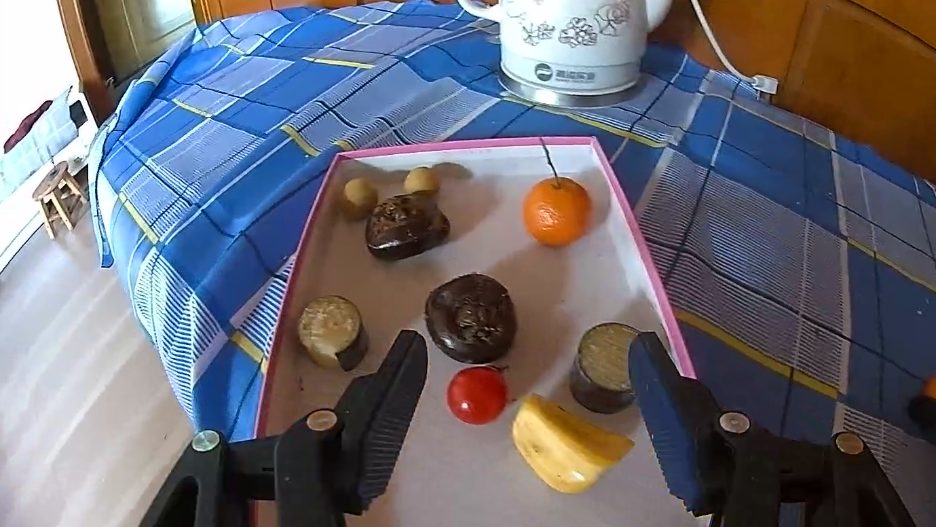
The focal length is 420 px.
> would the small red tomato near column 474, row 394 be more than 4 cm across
no
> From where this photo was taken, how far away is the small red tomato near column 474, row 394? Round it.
16 cm from the camera.
